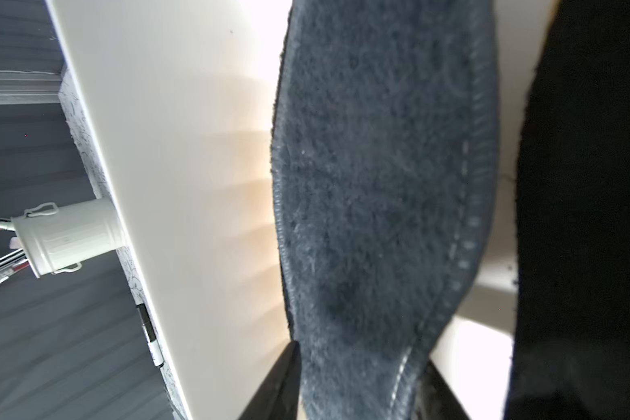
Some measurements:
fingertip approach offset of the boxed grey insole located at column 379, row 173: 0.008 m.
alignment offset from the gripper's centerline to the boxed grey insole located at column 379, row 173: Right 0.006 m, up 0.061 m.
